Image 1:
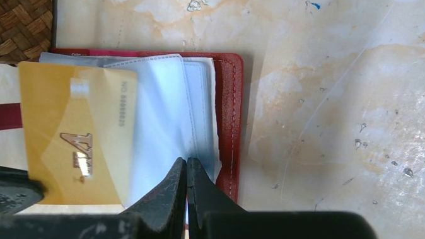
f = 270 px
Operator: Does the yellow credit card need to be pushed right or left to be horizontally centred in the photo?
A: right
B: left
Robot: A
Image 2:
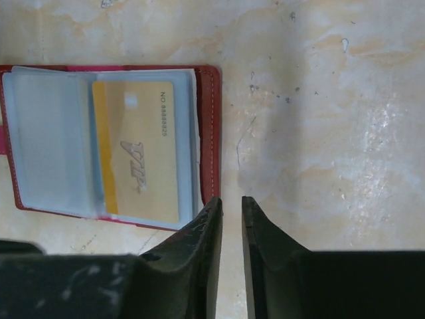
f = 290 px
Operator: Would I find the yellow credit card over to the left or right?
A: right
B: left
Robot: B
